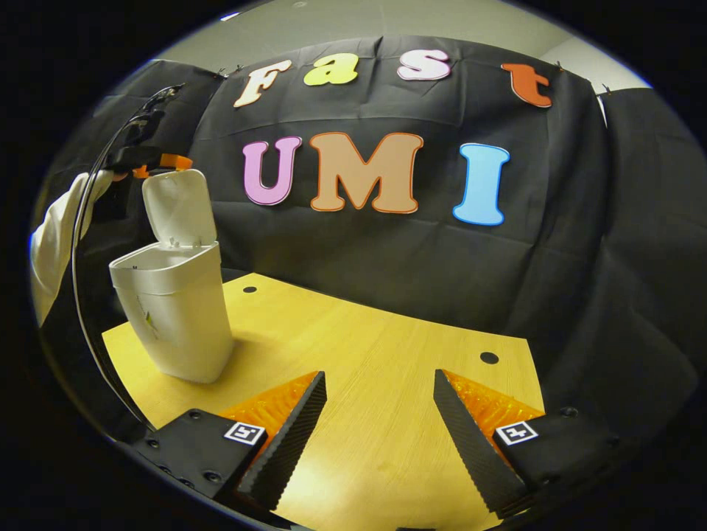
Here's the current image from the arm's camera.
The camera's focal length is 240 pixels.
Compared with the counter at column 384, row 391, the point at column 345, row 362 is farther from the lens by nine centimetres.
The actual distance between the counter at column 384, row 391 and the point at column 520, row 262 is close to sixty centimetres.
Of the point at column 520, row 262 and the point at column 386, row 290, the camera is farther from the point at column 386, row 290.
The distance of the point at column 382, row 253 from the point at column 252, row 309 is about forty-seven centimetres.
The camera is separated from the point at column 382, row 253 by seventy-nine centimetres.
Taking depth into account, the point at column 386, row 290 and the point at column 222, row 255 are eighty-two centimetres apart.
